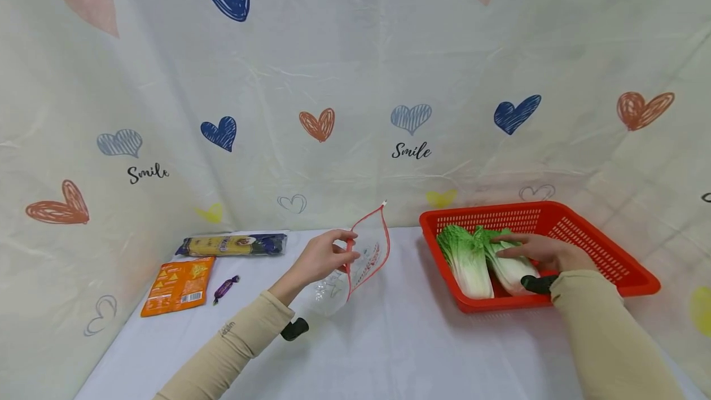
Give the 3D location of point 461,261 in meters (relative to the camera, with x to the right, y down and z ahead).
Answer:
(0.216, 0.140, 0.552)

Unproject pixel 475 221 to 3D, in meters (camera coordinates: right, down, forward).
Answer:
(0.265, 0.053, 0.600)

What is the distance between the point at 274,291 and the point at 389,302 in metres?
0.28

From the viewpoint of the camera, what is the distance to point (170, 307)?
1.857ft

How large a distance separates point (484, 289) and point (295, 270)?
1.152 feet

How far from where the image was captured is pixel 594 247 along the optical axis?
0.56 m

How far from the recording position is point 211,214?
2.267ft

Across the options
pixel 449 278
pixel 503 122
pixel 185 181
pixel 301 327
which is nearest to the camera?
pixel 301 327

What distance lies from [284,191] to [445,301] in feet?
1.54

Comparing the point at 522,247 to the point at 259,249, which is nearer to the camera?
the point at 522,247

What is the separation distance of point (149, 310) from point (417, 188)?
0.69 meters

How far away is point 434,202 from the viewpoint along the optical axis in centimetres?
70.7

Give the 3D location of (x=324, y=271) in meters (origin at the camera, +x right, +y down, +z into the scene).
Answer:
(-0.049, 0.126, 0.417)

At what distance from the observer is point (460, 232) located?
0.59 m

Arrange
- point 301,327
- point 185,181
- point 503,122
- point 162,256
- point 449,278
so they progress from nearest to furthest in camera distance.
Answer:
point 301,327 → point 449,278 → point 503,122 → point 185,181 → point 162,256

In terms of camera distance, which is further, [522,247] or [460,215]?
[460,215]

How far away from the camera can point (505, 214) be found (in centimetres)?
61.0

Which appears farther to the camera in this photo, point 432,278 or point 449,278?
point 432,278

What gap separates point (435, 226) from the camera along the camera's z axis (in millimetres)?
620

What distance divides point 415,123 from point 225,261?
591 millimetres

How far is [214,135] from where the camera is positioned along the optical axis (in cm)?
56.9

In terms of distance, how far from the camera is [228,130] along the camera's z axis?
559mm

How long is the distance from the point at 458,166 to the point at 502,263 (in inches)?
9.75
